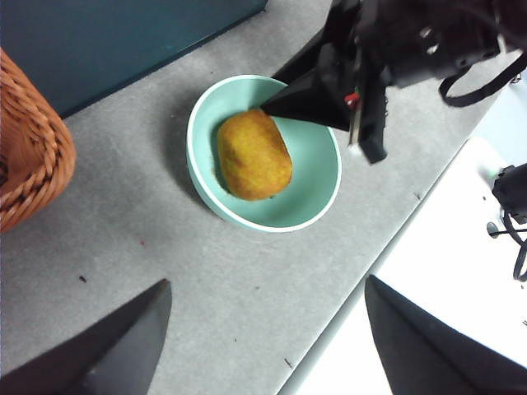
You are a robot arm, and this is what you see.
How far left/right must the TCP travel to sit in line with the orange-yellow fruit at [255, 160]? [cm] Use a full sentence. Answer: The arm's lateral step to align the jaws with the orange-yellow fruit at [255, 160] is 1.1 cm left.
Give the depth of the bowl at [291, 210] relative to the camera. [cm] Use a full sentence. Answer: The distance between the lens and the bowl at [291, 210] is 29.7 cm.
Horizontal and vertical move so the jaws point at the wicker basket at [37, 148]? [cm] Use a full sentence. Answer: To face the wicker basket at [37, 148] head-on, the hand should translate 12.6 cm left and 2.5 cm up.
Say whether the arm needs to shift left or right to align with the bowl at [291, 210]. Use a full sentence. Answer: To line up with the bowl at [291, 210], the gripper must shift right.
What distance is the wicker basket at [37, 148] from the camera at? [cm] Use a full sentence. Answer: From where the picture was taken, the wicker basket at [37, 148] is about 20.3 cm away.
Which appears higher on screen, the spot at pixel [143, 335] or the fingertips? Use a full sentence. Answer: In the 2D image, the fingertips appear higher than the spot at pixel [143, 335].
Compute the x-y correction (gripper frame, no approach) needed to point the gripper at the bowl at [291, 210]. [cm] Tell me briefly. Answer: Move 1.7 cm right and 4.2 cm down.
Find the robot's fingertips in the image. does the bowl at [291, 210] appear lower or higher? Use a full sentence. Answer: The bowl at [291, 210] is higher in the image.
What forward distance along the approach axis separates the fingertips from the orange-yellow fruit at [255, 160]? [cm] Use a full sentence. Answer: Depth-wise, along the approach, the orange-yellow fruit at [255, 160] lies in front of the fingers by 16.3 cm.
